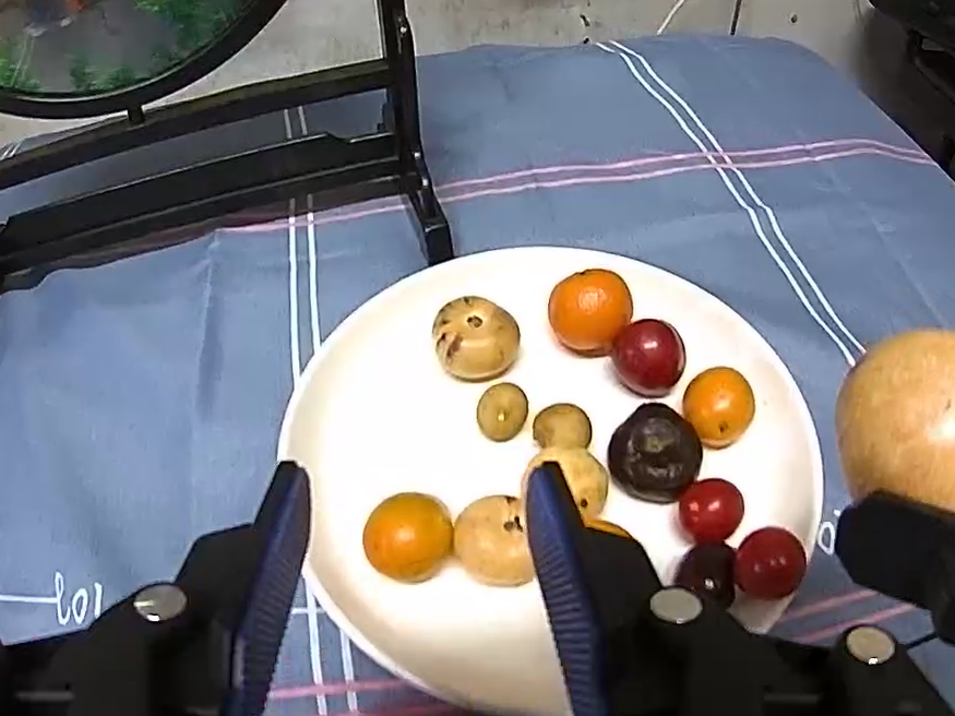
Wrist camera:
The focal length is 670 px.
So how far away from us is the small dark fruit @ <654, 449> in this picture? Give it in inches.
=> 11.3
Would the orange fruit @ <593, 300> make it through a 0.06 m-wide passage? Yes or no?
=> yes
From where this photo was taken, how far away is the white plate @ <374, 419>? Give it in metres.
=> 0.333
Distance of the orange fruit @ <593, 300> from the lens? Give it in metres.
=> 0.334
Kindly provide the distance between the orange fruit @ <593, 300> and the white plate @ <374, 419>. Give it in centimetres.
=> 12.6
